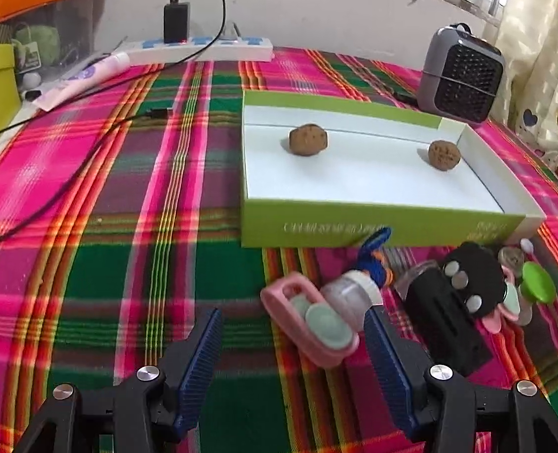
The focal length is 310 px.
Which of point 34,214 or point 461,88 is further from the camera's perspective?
point 461,88

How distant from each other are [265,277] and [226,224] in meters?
0.044

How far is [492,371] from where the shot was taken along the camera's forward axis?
128 mm

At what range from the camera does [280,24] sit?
534 millimetres

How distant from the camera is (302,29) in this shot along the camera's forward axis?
54.8 cm

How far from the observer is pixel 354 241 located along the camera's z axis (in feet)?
0.577

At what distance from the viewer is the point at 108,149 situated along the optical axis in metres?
0.225

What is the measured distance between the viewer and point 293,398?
117 mm

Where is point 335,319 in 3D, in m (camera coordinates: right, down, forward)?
(0.024, 0.039, 0.122)

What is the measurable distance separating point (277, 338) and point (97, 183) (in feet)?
0.551

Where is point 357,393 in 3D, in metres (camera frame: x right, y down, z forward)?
(0.035, 0.075, 0.121)

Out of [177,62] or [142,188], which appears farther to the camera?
[177,62]

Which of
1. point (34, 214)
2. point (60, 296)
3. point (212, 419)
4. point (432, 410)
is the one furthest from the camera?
point (34, 214)

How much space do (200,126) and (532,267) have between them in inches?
11.21

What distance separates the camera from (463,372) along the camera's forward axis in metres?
0.114

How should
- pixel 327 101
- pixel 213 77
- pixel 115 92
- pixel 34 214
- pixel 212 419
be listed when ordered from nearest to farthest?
pixel 212 419 → pixel 34 214 → pixel 327 101 → pixel 115 92 → pixel 213 77

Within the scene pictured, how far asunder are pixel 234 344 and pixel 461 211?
0.492 ft

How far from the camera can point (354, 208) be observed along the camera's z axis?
0.154m

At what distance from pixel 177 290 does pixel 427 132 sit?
28.0 cm

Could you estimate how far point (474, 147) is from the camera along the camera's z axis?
26.7cm

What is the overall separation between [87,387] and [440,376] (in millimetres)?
141

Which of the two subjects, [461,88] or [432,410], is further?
[461,88]

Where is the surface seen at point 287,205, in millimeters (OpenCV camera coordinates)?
(4, -10, 149)
